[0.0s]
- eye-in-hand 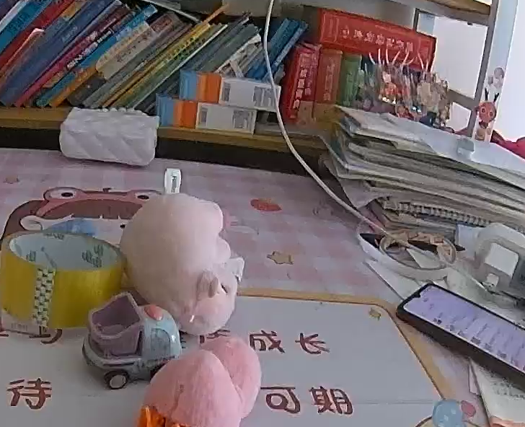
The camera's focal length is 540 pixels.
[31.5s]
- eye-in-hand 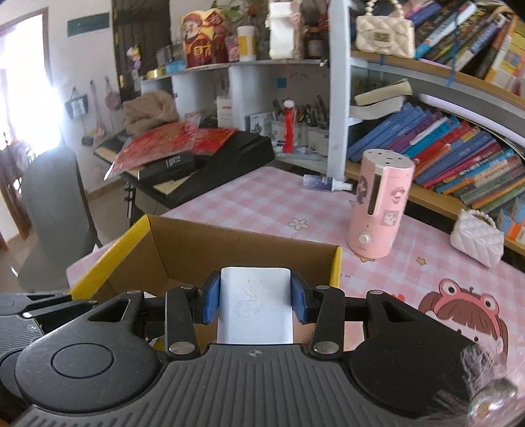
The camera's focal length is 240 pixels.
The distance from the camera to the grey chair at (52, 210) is 88.9 cm.
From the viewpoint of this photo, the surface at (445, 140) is 40.1 cm away.
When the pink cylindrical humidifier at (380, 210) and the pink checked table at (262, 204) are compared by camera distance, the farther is the pink checked table.
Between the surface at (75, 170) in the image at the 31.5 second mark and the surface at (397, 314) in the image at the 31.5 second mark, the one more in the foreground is the surface at (397, 314) in the image at the 31.5 second mark.
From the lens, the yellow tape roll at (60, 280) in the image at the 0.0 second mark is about 32.6 cm away.
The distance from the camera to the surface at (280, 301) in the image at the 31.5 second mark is 11.5 cm.
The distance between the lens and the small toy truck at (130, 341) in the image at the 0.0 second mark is 30.7 cm.
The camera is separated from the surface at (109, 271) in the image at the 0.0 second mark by 35.4 cm.
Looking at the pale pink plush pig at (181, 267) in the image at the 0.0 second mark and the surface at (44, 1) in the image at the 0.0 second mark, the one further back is the surface at (44, 1) in the image at the 0.0 second mark.
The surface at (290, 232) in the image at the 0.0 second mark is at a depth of 59.5 cm.
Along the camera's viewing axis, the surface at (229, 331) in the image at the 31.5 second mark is 10.7 cm out.
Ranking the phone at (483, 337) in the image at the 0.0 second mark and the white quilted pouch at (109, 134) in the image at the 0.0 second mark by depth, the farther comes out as the white quilted pouch.
